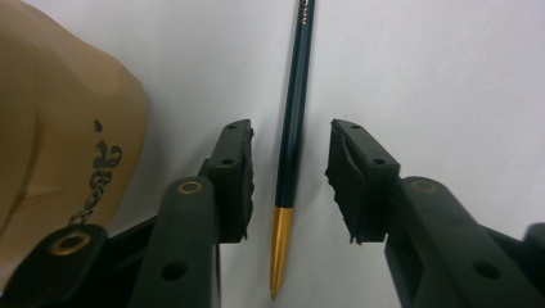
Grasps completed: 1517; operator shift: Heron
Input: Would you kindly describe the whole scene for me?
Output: Two black gripper jaws sit on either side of a slim, dark, pencil-like object with a golden tip, which rests on a pale surface. A rounded tan object with dark lettering is partly visible at the left.
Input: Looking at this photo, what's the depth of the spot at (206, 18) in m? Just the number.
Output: 0.112
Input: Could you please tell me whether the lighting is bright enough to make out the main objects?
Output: Yes, bright enough.
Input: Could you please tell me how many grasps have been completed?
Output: 1517 grasps have been completed.
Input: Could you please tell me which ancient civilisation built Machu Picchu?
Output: Machu Picchu was built by the Inca civilisation.
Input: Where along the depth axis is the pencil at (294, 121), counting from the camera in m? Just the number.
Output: 0.112
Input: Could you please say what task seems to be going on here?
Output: The gripper seems to be lined up to grasp the slim, pencil-like object between its jaws.
